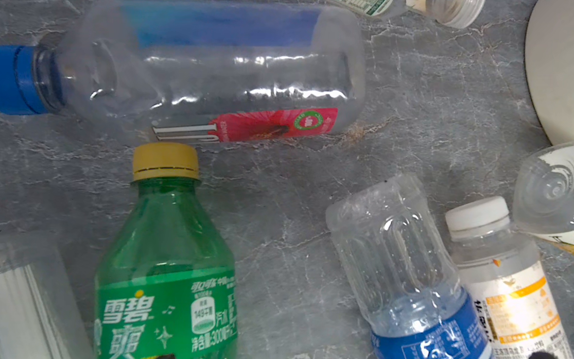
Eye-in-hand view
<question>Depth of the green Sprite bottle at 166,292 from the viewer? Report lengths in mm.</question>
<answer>I'd say 159 millimetres.</answer>
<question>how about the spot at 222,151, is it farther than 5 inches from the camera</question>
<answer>yes</answer>
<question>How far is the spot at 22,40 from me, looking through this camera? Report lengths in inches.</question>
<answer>The spot at 22,40 sits about 9.1 inches away.</answer>
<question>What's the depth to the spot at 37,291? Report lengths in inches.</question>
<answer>About 6.5 inches.</answer>
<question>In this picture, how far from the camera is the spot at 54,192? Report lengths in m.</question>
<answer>Its depth is about 0.218 metres.</answer>
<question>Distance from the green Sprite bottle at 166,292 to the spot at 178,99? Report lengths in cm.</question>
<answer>Just about 8.2 centimetres.</answer>
